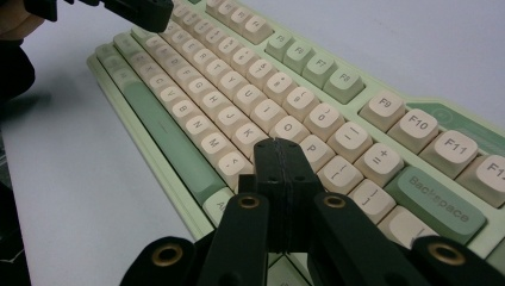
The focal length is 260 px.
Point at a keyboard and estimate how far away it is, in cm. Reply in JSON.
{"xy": [219, 84], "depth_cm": 18.2}
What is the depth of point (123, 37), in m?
0.234
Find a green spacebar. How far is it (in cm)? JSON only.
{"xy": [200, 178], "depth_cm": 14.5}
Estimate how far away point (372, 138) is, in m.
0.140
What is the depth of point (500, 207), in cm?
11.3
